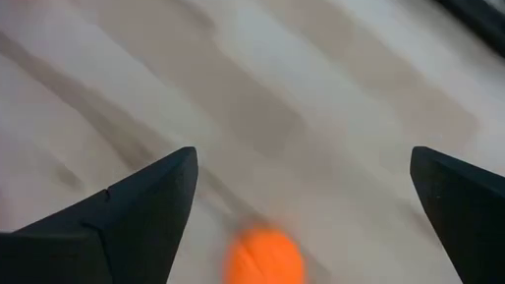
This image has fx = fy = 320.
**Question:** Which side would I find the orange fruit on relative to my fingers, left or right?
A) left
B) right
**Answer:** A)

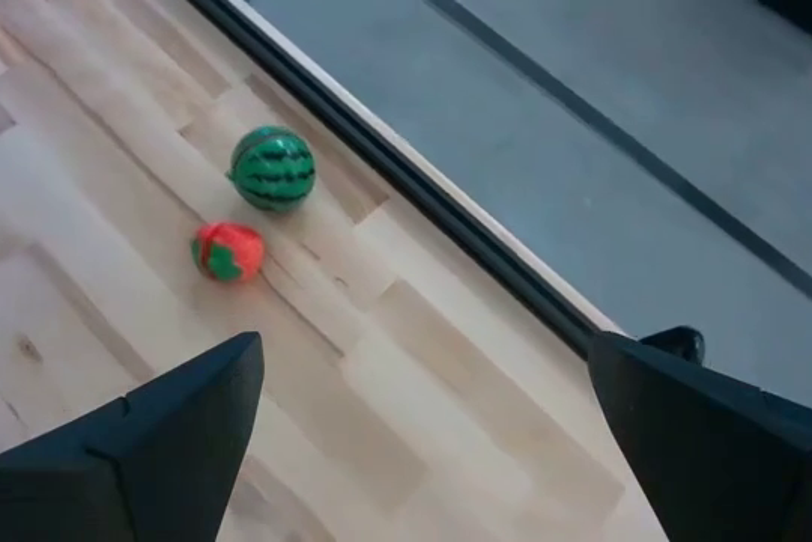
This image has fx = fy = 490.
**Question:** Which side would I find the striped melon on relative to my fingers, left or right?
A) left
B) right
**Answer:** A)

